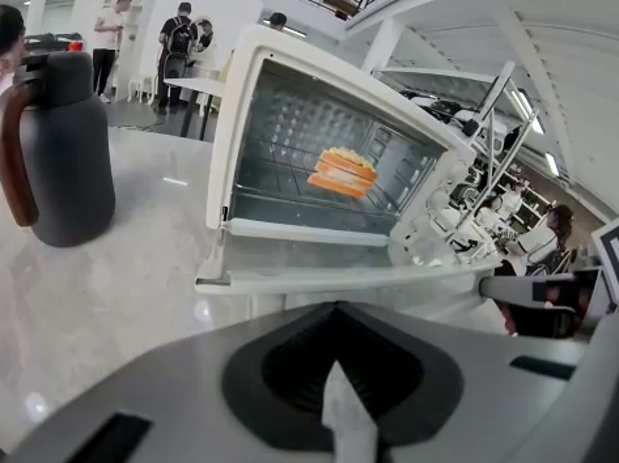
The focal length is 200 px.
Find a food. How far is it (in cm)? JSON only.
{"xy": [344, 170], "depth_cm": 32.6}
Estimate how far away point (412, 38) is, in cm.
278.3
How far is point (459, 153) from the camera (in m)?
0.315
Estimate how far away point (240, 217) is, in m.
0.279
